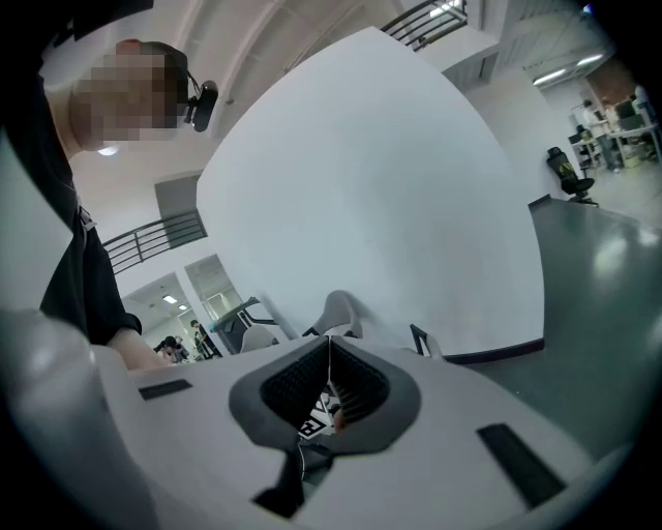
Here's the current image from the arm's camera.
Prompt: I'm checking: point (394,181) further than 10 inches from the camera? (Y/N)
Response: Y

Prompt: Of point (332,180) and point (310,206), which sits deeper in the scene?
Response: point (310,206)

Prompt: depth from camera for point (354,205)
Response: 33 inches

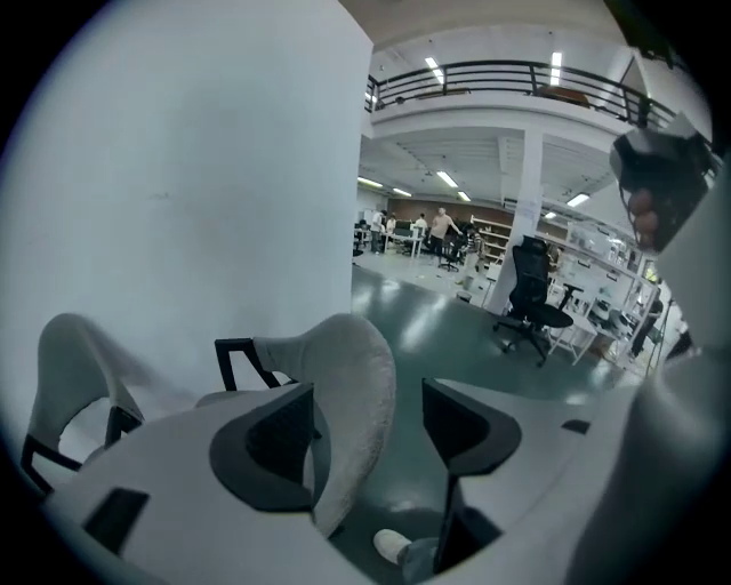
Prompt: I'm checking: point (274,191) further than 49 inches from the camera? (Y/N)
Response: N

Prompt: Of point (520,369) and point (264,355), which sits deeper in the scene?
Response: point (520,369)

Prompt: depth from camera for point (501,378)
Response: 41 inches

